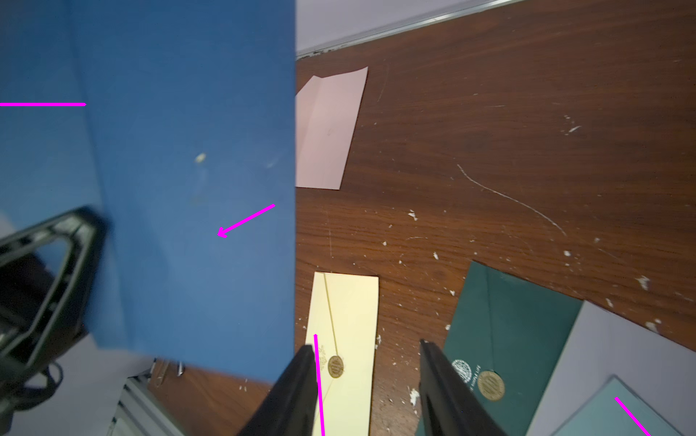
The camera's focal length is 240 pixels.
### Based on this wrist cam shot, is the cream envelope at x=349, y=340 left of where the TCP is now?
yes

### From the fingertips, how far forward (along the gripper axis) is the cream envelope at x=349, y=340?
16.7 cm

